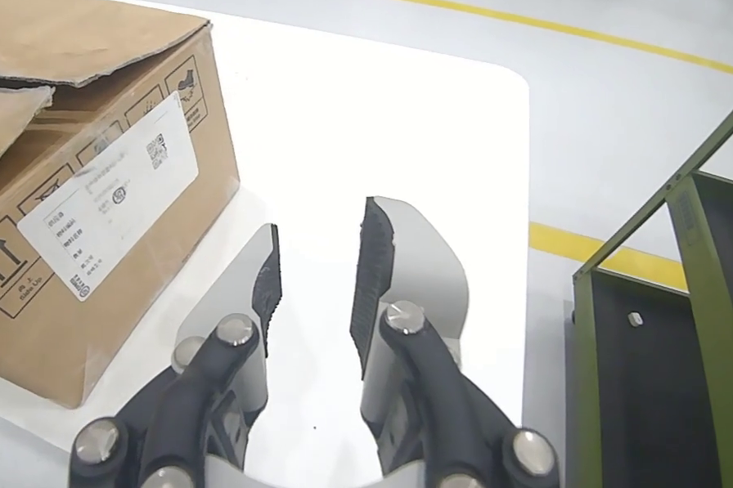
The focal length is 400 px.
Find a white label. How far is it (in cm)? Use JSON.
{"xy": [86, 228], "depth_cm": 22.5}
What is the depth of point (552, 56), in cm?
180.3
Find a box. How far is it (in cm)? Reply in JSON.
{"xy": [24, 158], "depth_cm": 18.6}
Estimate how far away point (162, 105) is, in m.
0.249
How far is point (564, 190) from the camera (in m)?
1.275
